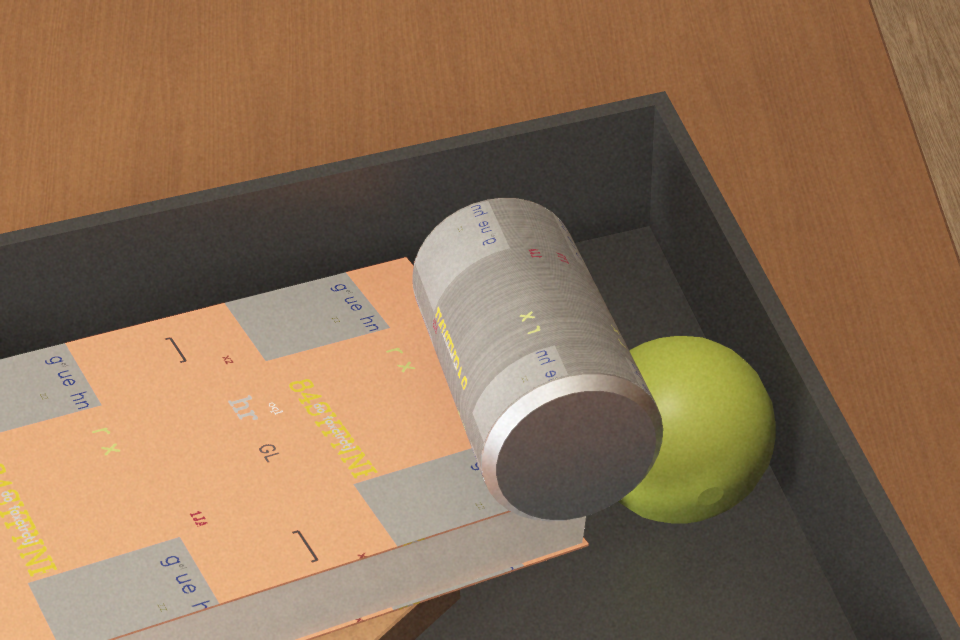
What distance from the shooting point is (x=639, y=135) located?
83.6 centimetres

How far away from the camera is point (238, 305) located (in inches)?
30.85

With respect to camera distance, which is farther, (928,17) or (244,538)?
(928,17)

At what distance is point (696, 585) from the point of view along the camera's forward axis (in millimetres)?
742

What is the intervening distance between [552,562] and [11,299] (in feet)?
0.822

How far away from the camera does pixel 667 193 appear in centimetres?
83.7

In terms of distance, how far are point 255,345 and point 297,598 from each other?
13.0cm

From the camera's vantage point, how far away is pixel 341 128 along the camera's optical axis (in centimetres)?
93.6

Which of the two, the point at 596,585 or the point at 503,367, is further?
the point at 596,585

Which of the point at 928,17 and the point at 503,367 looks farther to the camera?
the point at 928,17

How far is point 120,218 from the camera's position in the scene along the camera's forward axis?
789mm

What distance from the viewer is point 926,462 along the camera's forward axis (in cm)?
78.3

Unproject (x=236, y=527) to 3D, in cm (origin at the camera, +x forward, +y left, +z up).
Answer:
(68.0, 8.6, -7.3)

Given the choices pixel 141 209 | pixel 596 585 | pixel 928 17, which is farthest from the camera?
pixel 928 17

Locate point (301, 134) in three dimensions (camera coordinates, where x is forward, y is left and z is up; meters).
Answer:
(0.934, 0.086, 0.090)

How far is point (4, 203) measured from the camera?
90.8cm

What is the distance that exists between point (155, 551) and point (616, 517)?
0.635 feet

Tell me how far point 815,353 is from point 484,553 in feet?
0.652

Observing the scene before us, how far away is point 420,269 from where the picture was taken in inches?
29.33

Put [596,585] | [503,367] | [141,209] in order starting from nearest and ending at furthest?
[503,367]
[596,585]
[141,209]

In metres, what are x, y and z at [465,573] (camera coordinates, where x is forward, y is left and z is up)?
(0.708, 0.005, -0.093)

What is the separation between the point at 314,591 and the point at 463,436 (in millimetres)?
91

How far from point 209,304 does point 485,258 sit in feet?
0.558
